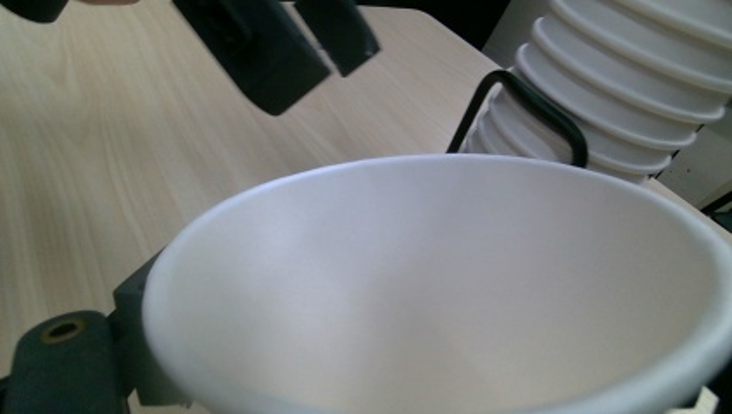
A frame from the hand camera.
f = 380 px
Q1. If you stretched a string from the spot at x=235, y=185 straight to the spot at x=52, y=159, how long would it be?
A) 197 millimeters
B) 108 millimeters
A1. B

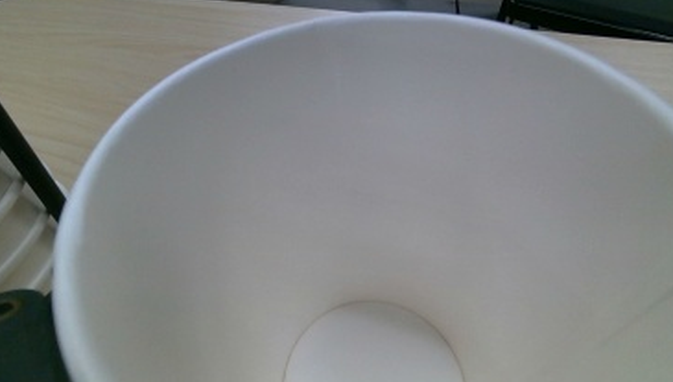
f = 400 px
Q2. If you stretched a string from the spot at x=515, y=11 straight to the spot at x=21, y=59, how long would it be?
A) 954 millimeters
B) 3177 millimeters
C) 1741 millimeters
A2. A

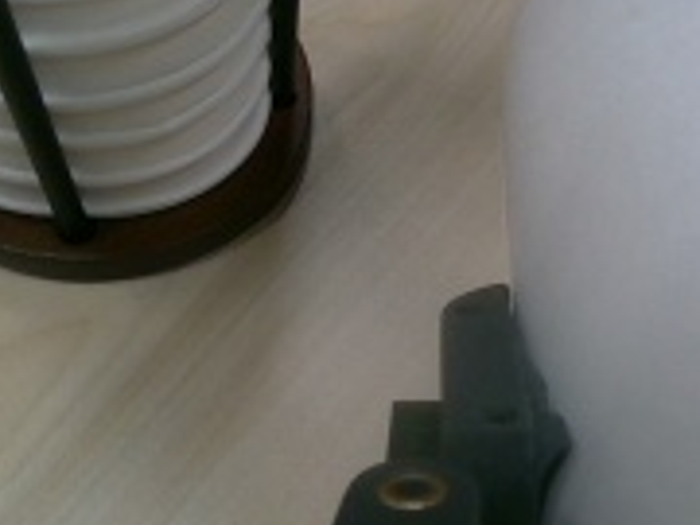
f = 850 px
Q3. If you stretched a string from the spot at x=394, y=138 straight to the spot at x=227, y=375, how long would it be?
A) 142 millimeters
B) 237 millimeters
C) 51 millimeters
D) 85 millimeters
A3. D

